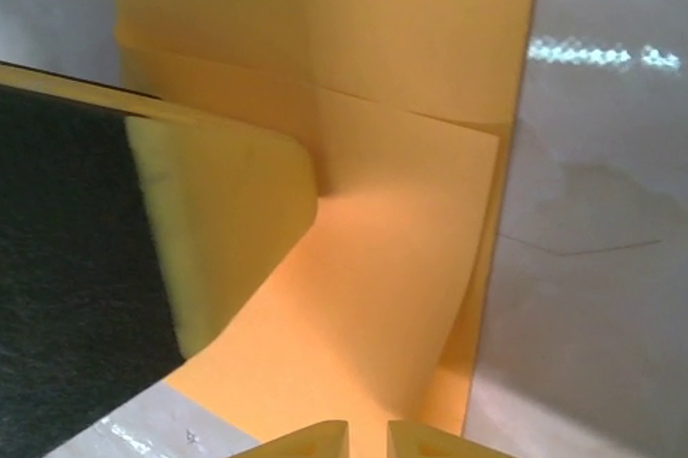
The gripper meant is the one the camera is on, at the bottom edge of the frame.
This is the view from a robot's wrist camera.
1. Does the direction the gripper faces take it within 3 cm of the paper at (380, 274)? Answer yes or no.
Yes
